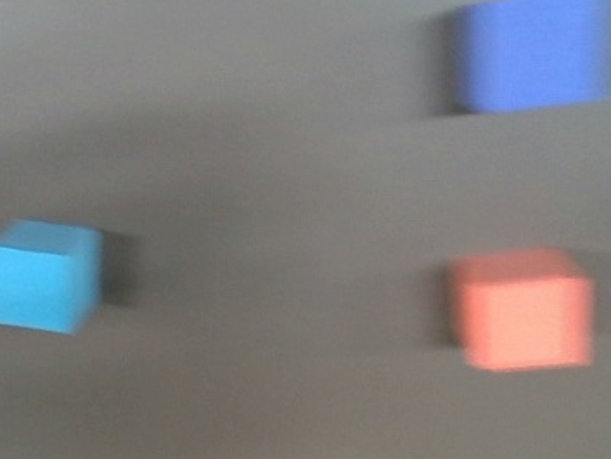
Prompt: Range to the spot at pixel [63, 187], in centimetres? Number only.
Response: 48.2

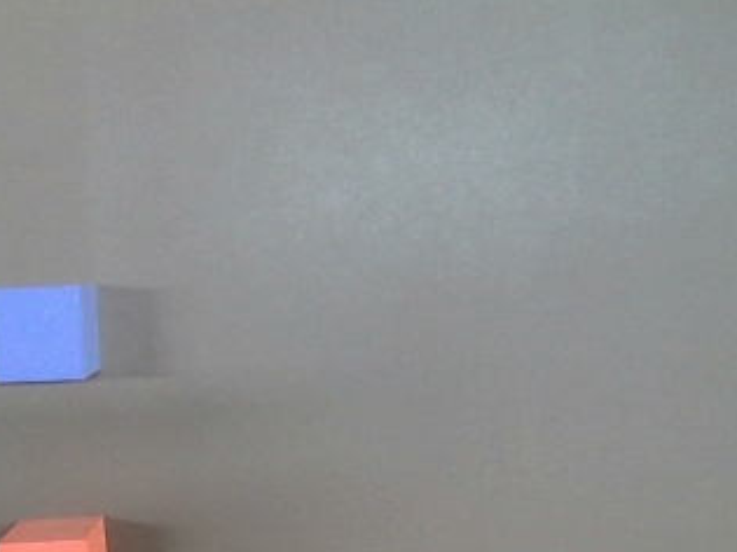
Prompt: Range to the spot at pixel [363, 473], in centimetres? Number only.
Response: 63.2

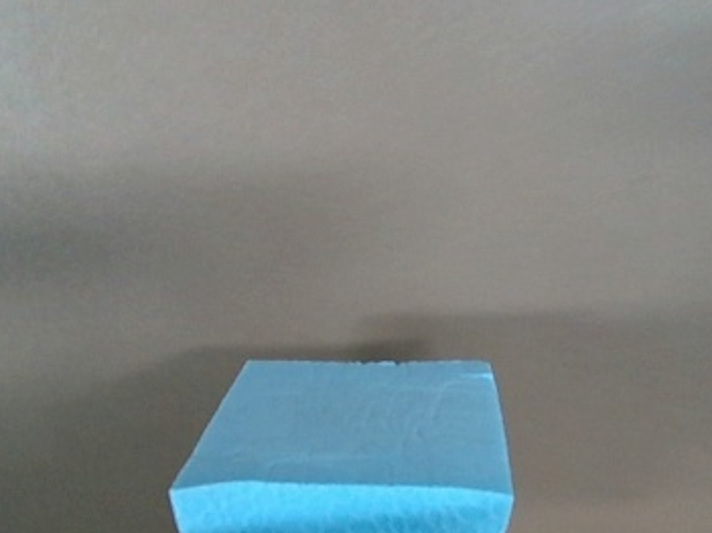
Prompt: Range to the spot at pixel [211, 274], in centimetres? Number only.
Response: 23.4

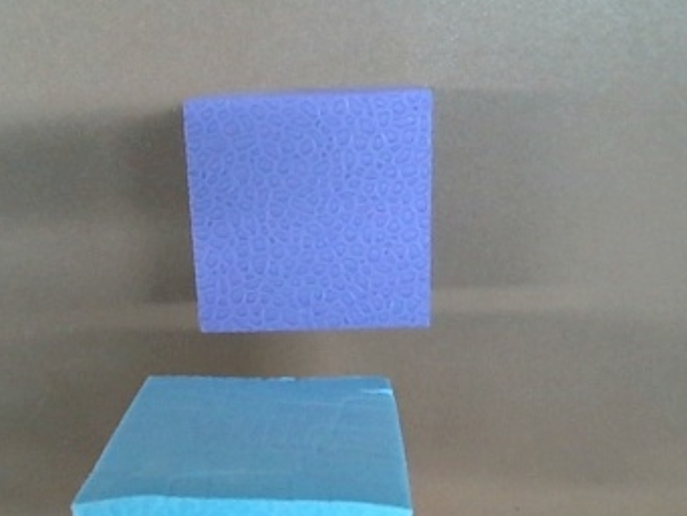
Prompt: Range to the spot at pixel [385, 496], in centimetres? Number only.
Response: 13.4

